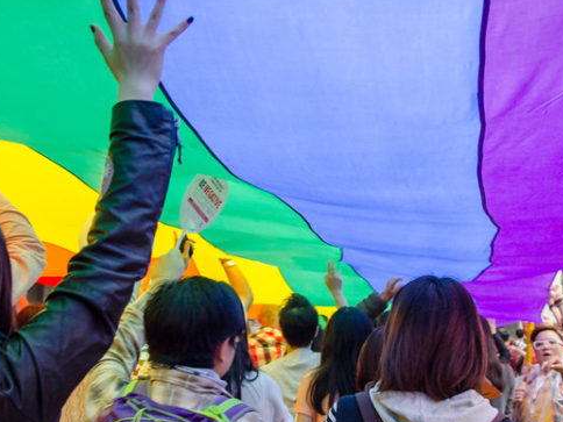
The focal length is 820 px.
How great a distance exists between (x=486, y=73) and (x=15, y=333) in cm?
206

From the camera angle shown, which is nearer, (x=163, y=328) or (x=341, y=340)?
(x=163, y=328)

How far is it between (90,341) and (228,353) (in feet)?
4.72

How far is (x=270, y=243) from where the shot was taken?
19.9ft

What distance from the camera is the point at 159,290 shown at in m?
2.79

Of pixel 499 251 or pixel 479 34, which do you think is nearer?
pixel 479 34

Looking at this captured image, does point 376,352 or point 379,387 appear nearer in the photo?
point 379,387

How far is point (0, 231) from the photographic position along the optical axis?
1.45 meters

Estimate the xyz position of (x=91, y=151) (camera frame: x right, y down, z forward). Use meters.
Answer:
(-0.97, -0.30, 4.13)

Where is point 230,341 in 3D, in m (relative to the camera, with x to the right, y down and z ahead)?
(-0.17, 0.44, 2.78)

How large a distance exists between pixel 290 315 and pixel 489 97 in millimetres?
2197

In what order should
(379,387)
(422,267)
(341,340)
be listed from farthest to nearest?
(422,267)
(341,340)
(379,387)

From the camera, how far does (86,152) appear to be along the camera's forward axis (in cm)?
417

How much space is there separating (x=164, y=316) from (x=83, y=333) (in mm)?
1332

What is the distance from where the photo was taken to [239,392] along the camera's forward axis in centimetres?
330

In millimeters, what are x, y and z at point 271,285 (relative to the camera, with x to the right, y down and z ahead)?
(-142, 992, 11063)

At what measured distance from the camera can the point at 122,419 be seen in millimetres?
2255

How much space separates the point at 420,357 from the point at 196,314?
718mm

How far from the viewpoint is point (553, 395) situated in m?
6.73

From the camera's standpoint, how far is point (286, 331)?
4.93 m

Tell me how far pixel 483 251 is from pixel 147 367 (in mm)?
3100

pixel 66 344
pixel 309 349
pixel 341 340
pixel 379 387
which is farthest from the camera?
pixel 309 349

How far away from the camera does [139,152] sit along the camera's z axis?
1.45m
